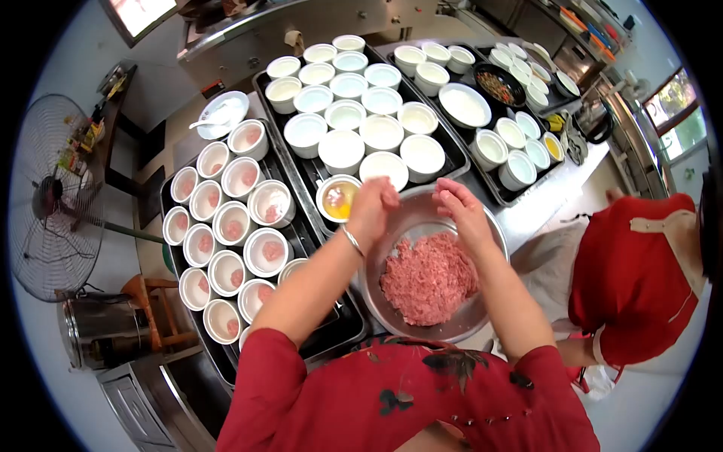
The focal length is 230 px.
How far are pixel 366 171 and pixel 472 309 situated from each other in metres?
0.382

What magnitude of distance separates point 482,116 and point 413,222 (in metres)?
0.393

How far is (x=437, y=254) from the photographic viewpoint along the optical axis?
0.452 meters

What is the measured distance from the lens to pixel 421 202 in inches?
19.40

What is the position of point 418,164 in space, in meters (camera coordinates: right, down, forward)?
(0.117, -0.129, 0.474)

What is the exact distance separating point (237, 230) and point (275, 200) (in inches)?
4.52

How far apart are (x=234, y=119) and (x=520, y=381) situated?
2.756 ft

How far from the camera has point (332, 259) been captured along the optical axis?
12.02 inches

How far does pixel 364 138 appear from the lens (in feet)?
1.575

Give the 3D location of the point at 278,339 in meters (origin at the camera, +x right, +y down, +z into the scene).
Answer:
(-0.099, 0.134, 0.235)

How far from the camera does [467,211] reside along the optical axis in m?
0.306

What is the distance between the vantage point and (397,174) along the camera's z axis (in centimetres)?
46.1

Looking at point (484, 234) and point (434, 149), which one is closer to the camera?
point (484, 234)

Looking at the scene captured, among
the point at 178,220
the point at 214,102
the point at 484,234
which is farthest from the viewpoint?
the point at 214,102

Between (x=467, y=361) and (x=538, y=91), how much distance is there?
34.48 inches

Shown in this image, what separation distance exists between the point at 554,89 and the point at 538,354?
1.100 m

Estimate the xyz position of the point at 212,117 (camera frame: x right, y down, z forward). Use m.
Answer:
(-0.459, -0.325, 0.535)

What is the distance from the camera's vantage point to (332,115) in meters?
0.500

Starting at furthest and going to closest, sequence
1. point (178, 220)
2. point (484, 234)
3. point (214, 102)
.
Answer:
point (214, 102)
point (178, 220)
point (484, 234)

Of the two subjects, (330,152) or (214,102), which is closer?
(330,152)

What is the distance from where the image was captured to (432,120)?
0.508 metres

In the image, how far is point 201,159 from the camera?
0.464 m

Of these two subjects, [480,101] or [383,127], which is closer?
[383,127]
